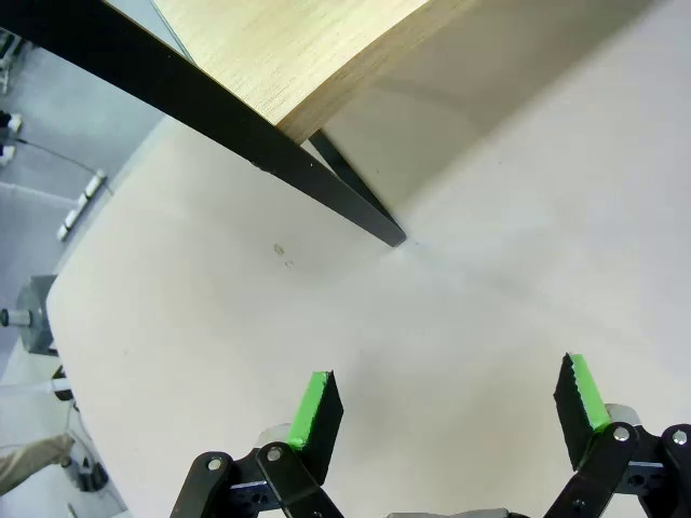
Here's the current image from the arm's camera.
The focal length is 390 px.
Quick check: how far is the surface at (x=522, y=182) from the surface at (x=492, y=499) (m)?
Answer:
Roughly 0.200 meters
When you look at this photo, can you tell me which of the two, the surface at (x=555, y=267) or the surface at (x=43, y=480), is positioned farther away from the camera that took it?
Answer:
The surface at (x=43, y=480)
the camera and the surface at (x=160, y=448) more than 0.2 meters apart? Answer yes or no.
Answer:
Yes
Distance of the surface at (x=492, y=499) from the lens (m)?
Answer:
Roughly 0.206 meters
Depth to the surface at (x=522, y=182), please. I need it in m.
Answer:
Roughly 0.219 meters
